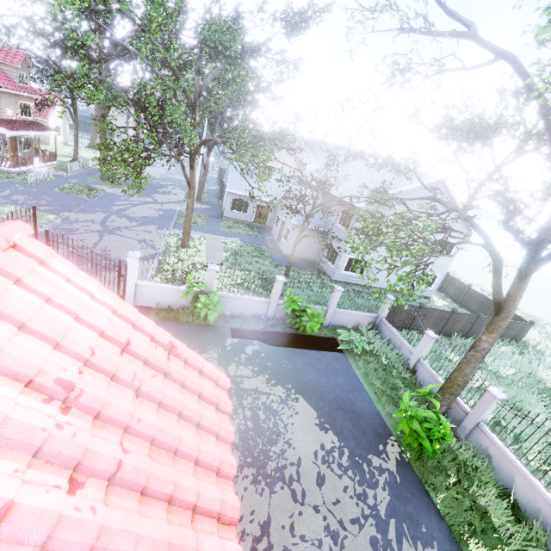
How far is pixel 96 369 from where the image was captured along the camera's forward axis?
11.3 feet

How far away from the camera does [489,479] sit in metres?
9.04

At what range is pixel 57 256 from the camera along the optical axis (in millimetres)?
4180

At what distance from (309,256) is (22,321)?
22.1 metres

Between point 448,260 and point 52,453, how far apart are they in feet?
86.2

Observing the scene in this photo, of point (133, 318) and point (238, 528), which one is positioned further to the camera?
point (238, 528)

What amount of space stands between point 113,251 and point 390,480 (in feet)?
57.1

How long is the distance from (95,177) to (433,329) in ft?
117

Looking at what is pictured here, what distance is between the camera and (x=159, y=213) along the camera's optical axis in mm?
25609

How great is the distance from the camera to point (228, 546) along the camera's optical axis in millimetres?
3361

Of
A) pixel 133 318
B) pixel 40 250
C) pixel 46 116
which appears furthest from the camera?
pixel 46 116

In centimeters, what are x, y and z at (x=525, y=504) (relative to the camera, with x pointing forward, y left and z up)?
(851, -772, -709)

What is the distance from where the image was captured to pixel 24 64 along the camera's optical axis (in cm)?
2514

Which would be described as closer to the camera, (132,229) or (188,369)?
(188,369)

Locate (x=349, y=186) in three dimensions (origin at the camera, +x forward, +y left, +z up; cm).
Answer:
(2234, -604, 723)

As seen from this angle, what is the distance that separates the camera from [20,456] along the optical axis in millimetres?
2336

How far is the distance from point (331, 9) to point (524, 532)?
614 inches

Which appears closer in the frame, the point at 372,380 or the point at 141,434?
the point at 141,434

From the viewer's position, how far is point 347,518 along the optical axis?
7.18 meters

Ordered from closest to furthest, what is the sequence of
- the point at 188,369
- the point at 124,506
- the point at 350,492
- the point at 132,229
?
the point at 124,506, the point at 188,369, the point at 350,492, the point at 132,229

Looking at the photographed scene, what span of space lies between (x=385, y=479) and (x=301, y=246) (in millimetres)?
17663

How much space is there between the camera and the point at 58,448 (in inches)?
101

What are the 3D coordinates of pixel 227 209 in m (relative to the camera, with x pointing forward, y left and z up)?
(29.14, 5.05, 6.97)
